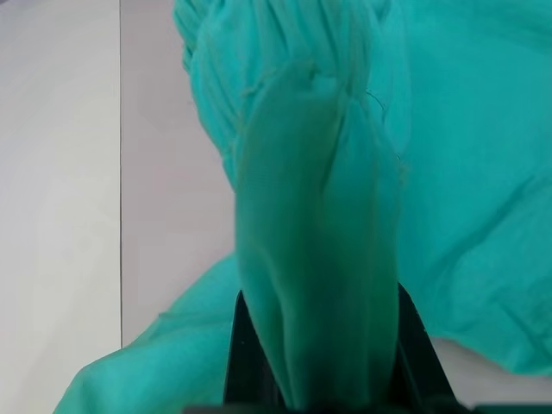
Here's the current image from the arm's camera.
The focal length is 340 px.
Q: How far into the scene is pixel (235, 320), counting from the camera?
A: 2.8 inches
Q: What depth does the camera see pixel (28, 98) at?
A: 15.5 inches
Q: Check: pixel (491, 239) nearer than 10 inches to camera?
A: yes
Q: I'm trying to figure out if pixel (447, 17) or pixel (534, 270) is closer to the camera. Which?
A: pixel (534, 270)
